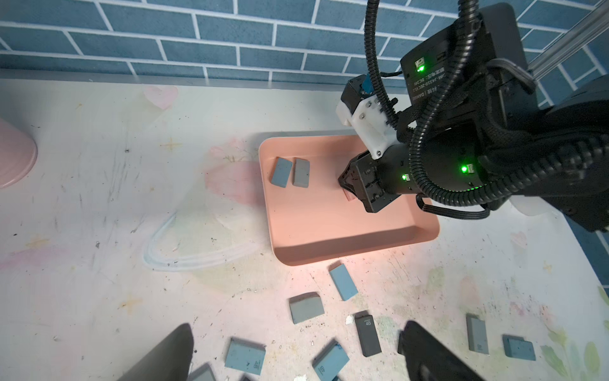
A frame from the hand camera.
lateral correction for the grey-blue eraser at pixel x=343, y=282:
right
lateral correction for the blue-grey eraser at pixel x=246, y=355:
left
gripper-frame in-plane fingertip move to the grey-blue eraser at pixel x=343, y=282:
3 inches right, 6 inches down
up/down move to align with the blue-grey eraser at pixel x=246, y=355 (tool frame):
7 inches down
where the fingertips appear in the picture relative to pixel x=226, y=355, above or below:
above
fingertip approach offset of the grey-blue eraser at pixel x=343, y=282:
7 inches
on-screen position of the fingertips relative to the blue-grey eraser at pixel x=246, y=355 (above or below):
above
